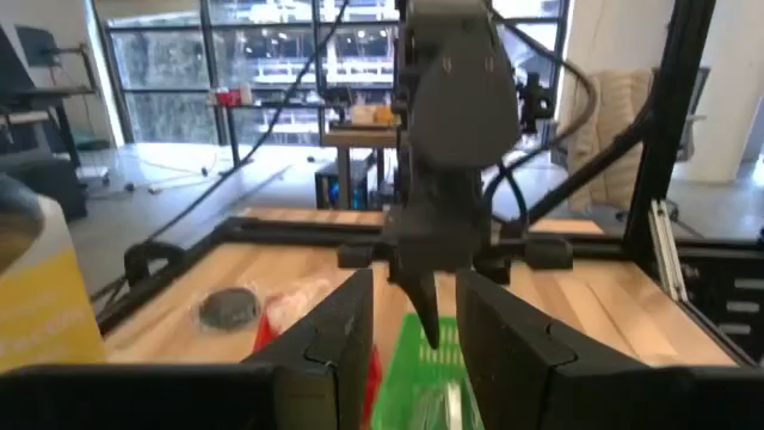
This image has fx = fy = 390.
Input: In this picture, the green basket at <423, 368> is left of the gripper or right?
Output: Right
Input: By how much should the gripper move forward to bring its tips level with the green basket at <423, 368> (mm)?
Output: 234 millimeters
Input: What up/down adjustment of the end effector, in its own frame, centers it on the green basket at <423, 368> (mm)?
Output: Down 233 millimeters
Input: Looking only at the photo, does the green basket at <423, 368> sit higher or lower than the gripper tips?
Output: Lower
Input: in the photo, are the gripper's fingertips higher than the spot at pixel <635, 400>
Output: Yes
